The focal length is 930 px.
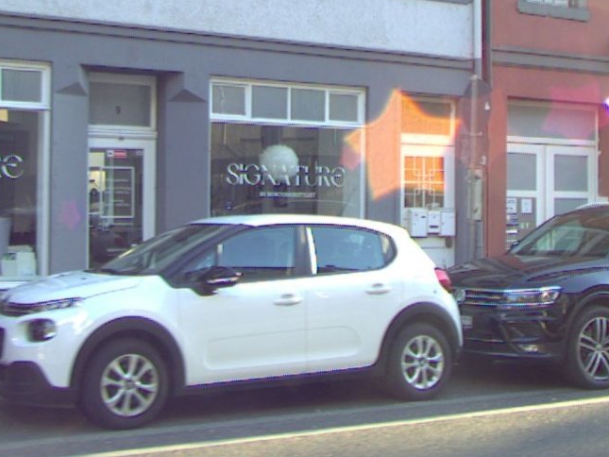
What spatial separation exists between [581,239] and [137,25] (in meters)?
5.64

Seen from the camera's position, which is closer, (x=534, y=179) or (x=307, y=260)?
(x=307, y=260)

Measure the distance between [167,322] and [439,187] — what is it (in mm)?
7701

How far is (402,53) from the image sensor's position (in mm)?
12965

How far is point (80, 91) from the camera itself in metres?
10.8

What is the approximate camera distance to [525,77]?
560 inches

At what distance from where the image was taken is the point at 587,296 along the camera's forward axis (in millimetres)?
8760

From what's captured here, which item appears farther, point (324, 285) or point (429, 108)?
point (429, 108)

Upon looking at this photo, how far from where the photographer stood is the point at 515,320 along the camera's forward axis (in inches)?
329

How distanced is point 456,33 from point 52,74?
239 inches

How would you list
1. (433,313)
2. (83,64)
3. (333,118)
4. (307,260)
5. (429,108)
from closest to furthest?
1. (307,260)
2. (433,313)
3. (83,64)
4. (333,118)
5. (429,108)

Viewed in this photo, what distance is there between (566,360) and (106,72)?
250 inches

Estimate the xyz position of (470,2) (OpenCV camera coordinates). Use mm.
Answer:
(2374, -3145, 13584)

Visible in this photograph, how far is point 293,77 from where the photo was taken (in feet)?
40.2

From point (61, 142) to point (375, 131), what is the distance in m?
4.42

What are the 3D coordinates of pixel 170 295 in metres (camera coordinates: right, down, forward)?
(-0.98, 0.46, 6.69)

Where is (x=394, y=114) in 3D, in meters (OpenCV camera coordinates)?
(1.22, -1.53, 12.98)

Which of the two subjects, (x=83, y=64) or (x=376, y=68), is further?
(x=376, y=68)

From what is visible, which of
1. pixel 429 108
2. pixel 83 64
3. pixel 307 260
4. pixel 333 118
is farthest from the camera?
pixel 429 108

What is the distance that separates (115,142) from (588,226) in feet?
18.5

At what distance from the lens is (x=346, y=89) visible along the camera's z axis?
12736 millimetres

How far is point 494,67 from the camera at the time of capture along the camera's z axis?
13.9 meters

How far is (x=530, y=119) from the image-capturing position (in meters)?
14.7
